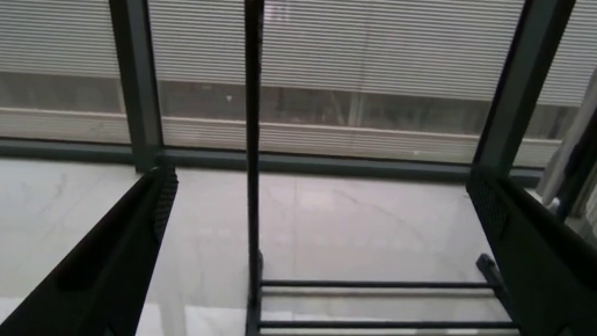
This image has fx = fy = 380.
Work out how far the surface at [165, 269] is from the camera's viewpoint. Give it in feet. Just the number.
=> 3.4
What's nearer the camera in this picture, the surface at [576, 307] or the surface at [512, 92]?
=> surface at [576, 307]
How far does the camera sit from the surface at [283, 184] (feet)? Just the number.
=> 5.0
What is the depth value of the surface at [218, 207] (feet)? Just the number.
=> 4.4
Estimate the true distance between the surface at [283, 184] and the surface at [576, 307]. Give it in feet. Just the number.
=> 4.6
